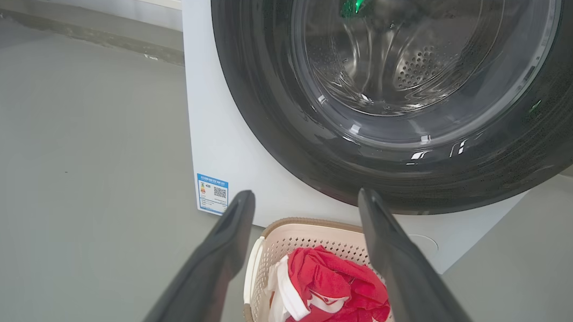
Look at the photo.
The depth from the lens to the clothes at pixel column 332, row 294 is 44 centimeters.
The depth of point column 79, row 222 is 55 centimeters.
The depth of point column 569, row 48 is 28 centimeters.
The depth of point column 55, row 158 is 65 centimeters.
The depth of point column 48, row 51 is 99 centimeters.
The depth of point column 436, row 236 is 50 centimeters.
